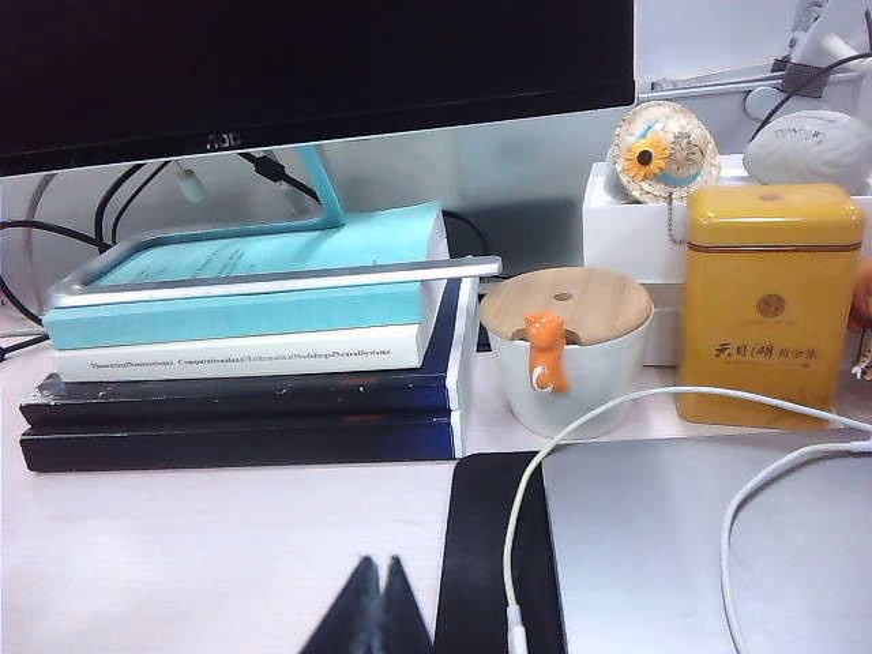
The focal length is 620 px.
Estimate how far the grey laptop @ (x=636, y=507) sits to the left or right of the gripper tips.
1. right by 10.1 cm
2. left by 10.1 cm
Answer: 1.
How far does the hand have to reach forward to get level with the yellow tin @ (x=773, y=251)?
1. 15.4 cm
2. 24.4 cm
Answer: 2.
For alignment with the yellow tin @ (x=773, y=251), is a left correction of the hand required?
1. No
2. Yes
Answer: 1.
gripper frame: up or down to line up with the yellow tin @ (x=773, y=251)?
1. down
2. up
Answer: 1.
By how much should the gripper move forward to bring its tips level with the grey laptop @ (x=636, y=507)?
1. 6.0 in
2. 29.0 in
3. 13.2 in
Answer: 1.
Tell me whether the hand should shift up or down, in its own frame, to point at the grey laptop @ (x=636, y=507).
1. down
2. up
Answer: 1.
